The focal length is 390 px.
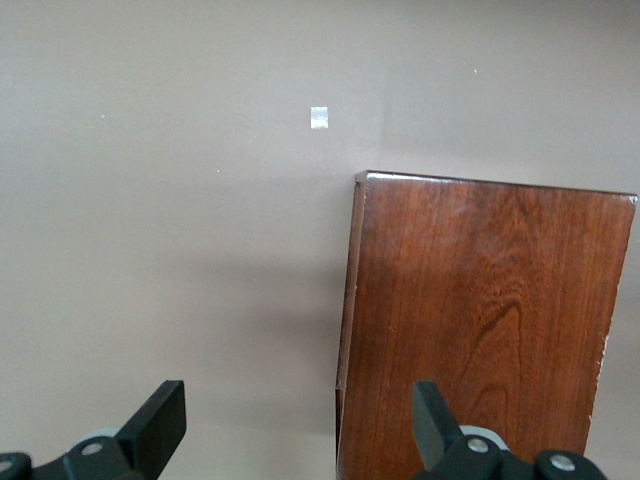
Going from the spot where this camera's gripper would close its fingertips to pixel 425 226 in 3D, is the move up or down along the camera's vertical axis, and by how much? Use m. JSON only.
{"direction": "up", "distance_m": 0.079}

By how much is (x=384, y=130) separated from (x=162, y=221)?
0.356 meters

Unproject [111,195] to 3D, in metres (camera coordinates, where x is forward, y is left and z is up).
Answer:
(0.578, 0.317, 0.073)

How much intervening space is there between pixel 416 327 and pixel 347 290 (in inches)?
7.27

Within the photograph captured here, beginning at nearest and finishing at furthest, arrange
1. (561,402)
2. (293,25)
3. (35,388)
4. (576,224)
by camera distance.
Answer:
(576,224) → (561,402) → (293,25) → (35,388)

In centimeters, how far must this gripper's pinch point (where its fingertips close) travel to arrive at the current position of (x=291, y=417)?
51.6

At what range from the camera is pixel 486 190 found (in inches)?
14.28

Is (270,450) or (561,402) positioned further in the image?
(270,450)

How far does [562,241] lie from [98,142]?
24.08 inches

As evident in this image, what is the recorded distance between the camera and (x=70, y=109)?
1.833 feet

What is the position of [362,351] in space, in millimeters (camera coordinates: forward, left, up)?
(388, -40, -107)

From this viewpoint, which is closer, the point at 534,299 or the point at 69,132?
the point at 534,299

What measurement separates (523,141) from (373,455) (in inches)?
18.34

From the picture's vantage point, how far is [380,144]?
0.561 m

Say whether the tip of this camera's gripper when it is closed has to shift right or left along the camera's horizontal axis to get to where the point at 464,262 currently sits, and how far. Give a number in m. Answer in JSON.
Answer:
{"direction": "right", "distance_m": 0.147}

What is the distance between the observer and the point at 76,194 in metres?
0.578

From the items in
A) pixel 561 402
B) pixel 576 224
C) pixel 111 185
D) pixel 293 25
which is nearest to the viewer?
pixel 576 224

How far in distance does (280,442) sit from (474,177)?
1.708ft

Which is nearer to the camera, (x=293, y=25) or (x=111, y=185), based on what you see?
(x=293, y=25)

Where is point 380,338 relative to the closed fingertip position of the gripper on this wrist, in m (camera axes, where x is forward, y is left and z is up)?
(0.222, -0.068, -0.031)

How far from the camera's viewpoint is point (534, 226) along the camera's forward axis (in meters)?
0.367

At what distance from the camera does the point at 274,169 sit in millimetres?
569

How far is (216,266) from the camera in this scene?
0.592 m

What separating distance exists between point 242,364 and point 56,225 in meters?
0.356

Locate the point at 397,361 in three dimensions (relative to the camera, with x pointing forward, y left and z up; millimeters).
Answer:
(390, -75, -118)

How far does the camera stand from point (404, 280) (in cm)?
37.7

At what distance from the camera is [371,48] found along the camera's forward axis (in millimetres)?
540
